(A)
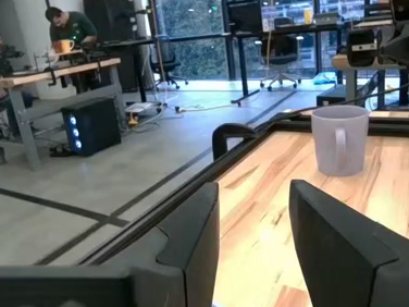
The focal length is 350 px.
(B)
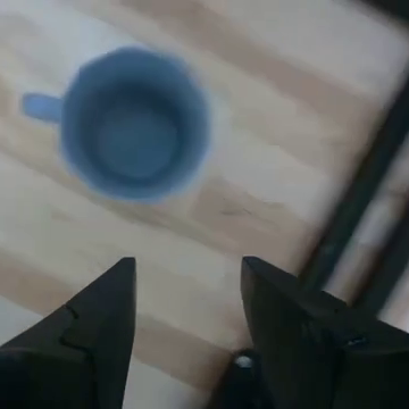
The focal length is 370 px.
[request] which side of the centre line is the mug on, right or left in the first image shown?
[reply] right
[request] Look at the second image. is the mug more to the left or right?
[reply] left
